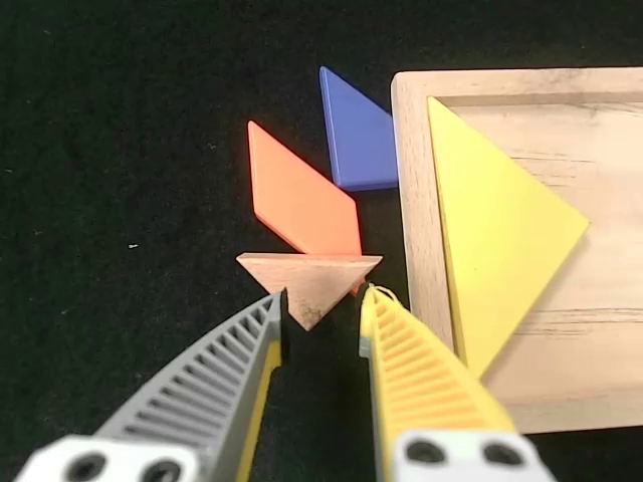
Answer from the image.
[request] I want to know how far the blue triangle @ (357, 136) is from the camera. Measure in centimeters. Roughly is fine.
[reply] 17 cm.
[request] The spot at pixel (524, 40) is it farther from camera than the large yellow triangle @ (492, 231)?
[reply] Yes.
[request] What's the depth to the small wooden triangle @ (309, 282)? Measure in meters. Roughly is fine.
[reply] 0.15 m.
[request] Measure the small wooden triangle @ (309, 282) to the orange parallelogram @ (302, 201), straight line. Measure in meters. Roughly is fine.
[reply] 0.03 m.
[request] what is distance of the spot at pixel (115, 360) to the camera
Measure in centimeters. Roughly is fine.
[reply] 15 cm.
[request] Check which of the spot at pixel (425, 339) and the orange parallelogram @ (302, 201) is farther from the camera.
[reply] The orange parallelogram @ (302, 201).
